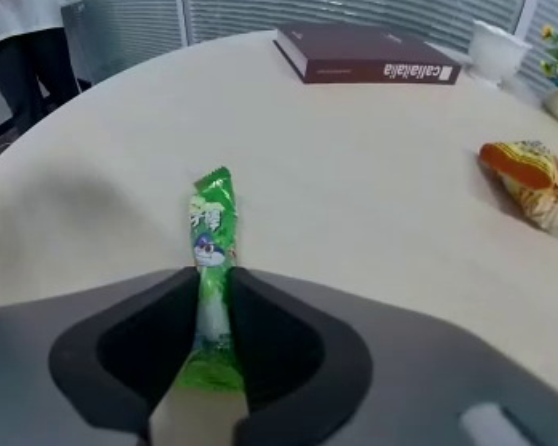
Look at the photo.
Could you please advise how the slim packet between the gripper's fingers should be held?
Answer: Gently, without crushing it.
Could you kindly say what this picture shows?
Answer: It shows a gripper's dark fingers around a green packet on a pale round table with a few other items on it.
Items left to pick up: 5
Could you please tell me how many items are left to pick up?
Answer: There are 5 items left to pick up.
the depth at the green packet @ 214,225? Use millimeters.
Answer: About 119 mm
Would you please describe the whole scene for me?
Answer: A gripper with dark fingers is positioned around a slim green packet on a round, pale table. A dark red book or box lies near the far edge, with a white cup-like container beside it and an orange and yellow packet to the right. Window blinds and part of a person can be seen in the background.
